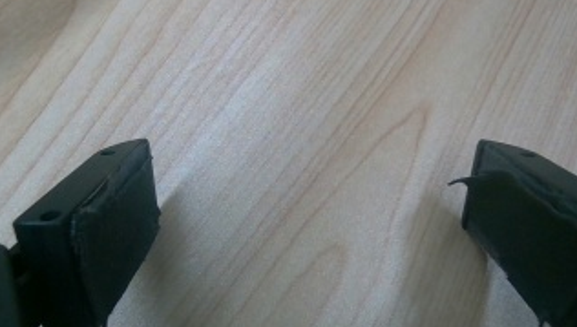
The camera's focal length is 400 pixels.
<question>What's the camera's distance to the spot at pixel [225, 112] (mm)?</question>
<answer>It's roughly 116 mm from the lens.</answer>
<question>In this picture, how far from the camera is the spot at pixel [234, 278] (mm)?</question>
<answer>Roughly 96 mm from the viewpoint.</answer>
<question>How far away does the spot at pixel [230, 128] sit from the point where this was shot (mm)?</question>
<answer>Its depth is about 113 mm.</answer>
<question>Depth estimate for the spot at pixel [404, 8], please. Give it in mm.</question>
<answer>That's 134 mm.</answer>
<question>From this vantage point, how far off is the spot at pixel [388, 263] (mm)?</question>
<answer>Its depth is about 98 mm.</answer>
